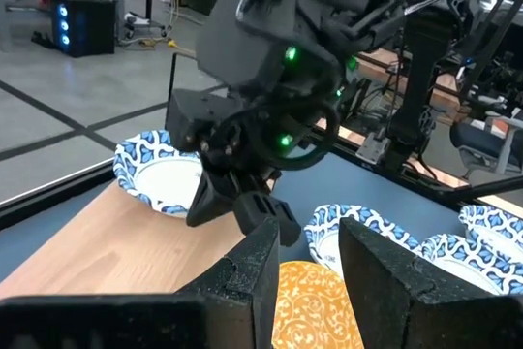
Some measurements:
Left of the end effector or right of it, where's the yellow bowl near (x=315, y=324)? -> right
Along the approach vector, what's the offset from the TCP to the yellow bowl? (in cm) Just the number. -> 17.3
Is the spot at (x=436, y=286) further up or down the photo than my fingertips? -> down
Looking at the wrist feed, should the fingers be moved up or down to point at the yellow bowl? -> down
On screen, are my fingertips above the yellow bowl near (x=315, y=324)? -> yes
